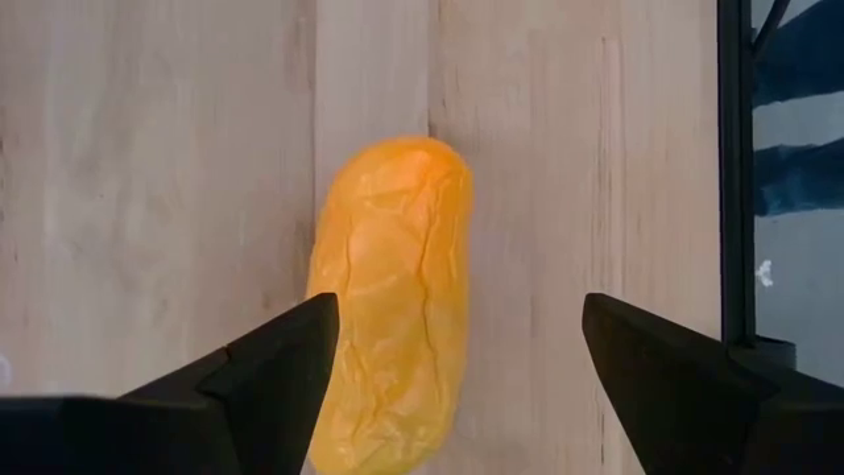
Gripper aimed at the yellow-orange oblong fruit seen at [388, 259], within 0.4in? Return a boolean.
False
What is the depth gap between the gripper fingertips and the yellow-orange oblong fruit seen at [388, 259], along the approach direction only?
0.9in.
